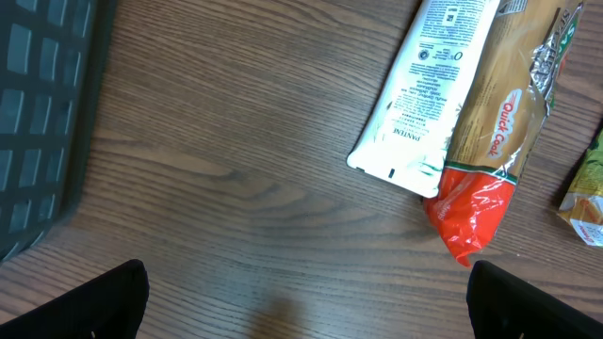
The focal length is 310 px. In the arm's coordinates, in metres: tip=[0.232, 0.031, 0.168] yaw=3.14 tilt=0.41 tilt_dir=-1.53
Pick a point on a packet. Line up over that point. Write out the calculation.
Packet: pixel (510, 104)
Spot straight below the gripper: (305, 199)
Error right in the picture ≈ 0.140 m
Error up in the picture ≈ 0.076 m
Picture right, in the arm's axes = (cos(yaw), sin(yaw)) = (cos(3.14), sin(3.14)) = (-1.000, 0.002)
Picture up, in the arm's axes = (-sin(yaw), cos(yaw)) = (-0.002, -1.000)
Move = error right · picture right + error up · picture up = 0.140 · (-1.000, 0.002) + 0.076 · (-0.002, -1.000) = (-0.140, -0.076) m
Goal = tip + move = (0.232, 0.031) + (-0.140, -0.076) = (0.092, -0.045) m
Length of the move = √((-0.140)² + (-0.076)²) = 0.159 m
Already lined up (within 0.02 m)? 0.159 ≥ 0.02, so no
